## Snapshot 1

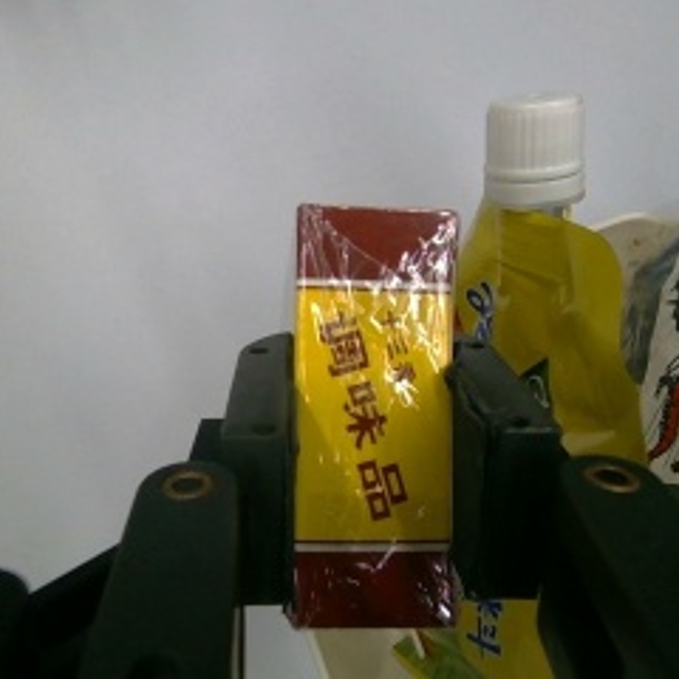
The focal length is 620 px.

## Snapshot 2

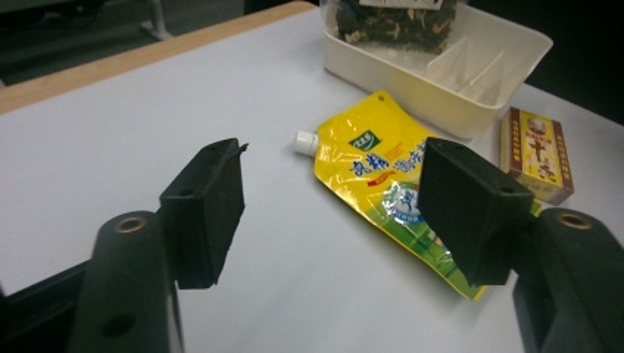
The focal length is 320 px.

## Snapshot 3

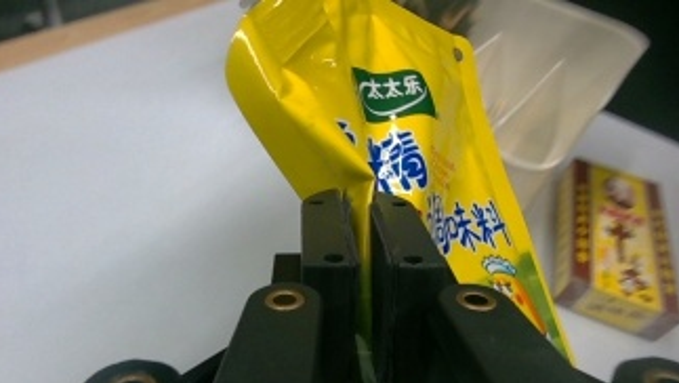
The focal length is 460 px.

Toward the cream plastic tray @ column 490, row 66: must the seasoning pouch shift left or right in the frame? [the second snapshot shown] Right
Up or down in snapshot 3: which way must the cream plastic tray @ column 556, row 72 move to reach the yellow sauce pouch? Down
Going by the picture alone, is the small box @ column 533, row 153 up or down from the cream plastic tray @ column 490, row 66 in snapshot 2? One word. Down
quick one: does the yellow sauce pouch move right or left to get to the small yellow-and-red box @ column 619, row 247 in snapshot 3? Right
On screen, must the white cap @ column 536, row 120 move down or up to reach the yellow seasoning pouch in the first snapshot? Down
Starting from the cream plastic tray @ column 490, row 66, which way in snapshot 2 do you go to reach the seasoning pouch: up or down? Down
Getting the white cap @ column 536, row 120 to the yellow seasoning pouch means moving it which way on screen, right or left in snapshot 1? Left
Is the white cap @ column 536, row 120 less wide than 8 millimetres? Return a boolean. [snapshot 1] False
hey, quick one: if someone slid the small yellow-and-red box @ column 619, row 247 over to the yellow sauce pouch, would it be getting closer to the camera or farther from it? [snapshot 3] Closer
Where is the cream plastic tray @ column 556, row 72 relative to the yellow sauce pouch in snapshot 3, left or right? Right
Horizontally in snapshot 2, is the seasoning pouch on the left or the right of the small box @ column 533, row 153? Left
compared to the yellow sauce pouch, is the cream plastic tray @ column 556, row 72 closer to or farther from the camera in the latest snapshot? Farther
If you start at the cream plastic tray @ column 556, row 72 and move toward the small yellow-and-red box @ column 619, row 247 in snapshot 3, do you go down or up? Down
